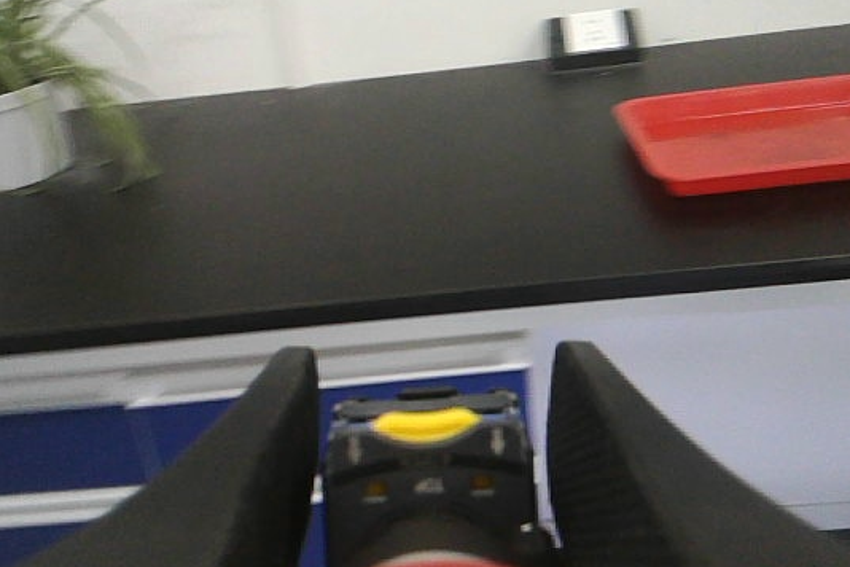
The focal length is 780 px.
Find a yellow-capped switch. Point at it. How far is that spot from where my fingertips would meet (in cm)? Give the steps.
Where the fingertips would meet: at (441, 397), depth ≈ 12.0 cm
Yellow-capped switch: at (401, 426), depth ≈ 11.3 cm
Ahead = object depth − fingertip depth = 11.3 − 12.0 = -0.7 cm
Right of the fingertips ≈ -0.6 cm
Down from the fingertips ≈ 0.2 cm
Straight-line distance = √(ahead² + right² + down²) = √((-0.7)² + (-0.6)² + 0.2²) = 0.9 cm
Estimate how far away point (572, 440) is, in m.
0.104
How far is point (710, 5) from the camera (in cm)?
132.5
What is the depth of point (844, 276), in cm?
68.4
